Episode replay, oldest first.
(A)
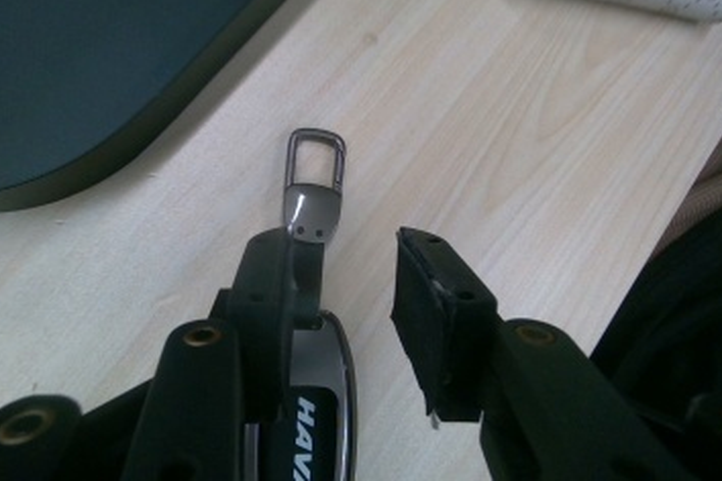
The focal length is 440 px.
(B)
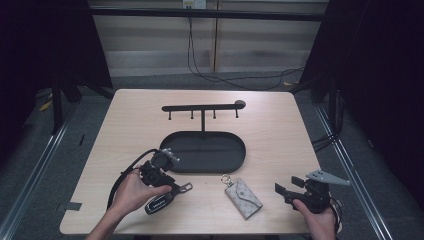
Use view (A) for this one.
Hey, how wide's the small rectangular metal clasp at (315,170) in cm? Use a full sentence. For the small rectangular metal clasp at (315,170), the width is 2.0 centimeters.
